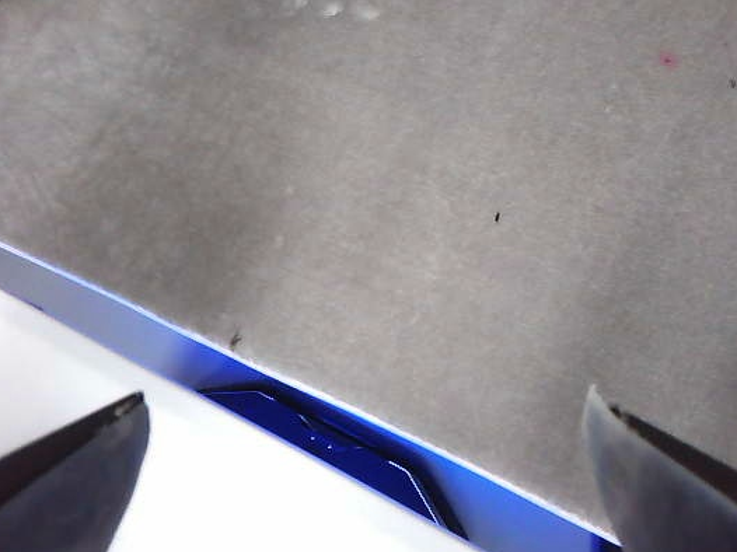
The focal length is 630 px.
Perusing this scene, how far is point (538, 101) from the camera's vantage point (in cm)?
36.4

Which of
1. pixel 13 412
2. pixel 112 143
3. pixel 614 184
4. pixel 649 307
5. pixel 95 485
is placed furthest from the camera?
pixel 112 143

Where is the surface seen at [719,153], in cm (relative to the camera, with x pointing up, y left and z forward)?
(6.5, -18.7, 33.7)

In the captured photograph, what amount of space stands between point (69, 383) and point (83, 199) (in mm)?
113

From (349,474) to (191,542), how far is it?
88mm

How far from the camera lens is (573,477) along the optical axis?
30.5 cm

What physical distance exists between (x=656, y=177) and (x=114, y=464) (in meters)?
0.315

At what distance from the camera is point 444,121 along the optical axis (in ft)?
1.218

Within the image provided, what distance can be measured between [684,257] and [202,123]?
28.9 cm

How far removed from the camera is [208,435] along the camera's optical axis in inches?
13.48

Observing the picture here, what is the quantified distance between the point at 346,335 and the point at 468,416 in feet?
0.256

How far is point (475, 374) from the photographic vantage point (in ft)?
1.071

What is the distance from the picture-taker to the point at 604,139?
35.0cm

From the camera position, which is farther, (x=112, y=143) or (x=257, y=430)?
(x=112, y=143)

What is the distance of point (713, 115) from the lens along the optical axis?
34.3 centimetres

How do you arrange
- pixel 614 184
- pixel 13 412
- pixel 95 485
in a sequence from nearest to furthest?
pixel 95 485 < pixel 614 184 < pixel 13 412

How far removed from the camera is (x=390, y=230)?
0.358 metres

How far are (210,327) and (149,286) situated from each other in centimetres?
4.7

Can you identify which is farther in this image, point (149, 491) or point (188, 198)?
point (188, 198)

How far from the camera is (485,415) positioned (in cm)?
32.0

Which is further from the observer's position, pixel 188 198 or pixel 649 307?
pixel 188 198

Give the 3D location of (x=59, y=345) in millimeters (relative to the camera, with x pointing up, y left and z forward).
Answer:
(-41, 180, 373)

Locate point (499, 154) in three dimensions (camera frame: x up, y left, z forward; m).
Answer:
(0.069, -0.074, 0.359)
